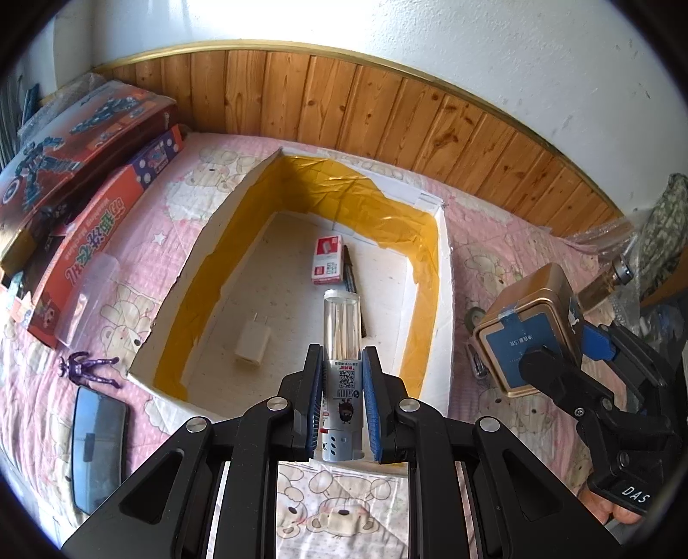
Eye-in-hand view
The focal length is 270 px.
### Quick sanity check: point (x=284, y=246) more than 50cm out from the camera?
No

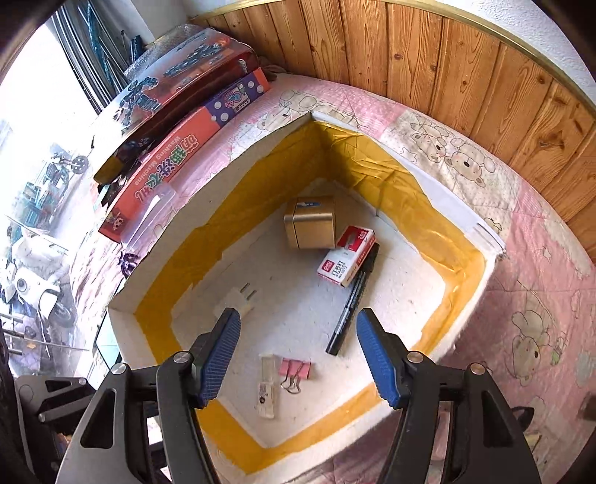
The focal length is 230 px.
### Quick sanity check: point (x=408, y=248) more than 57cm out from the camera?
No

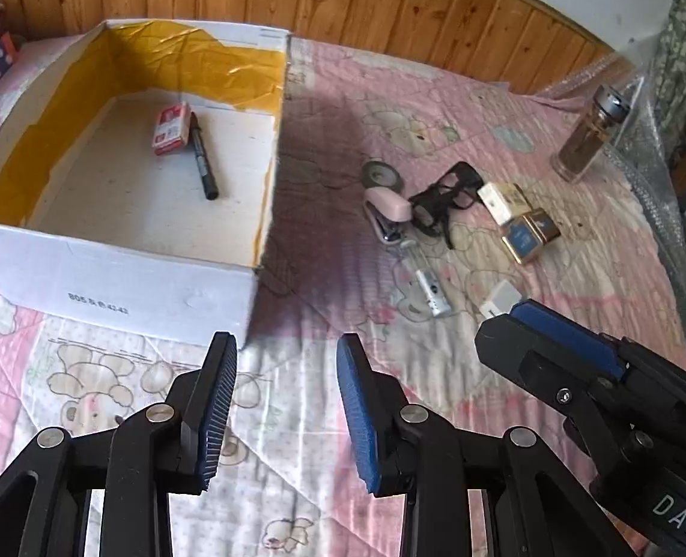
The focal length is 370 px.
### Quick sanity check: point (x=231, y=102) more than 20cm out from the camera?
Yes

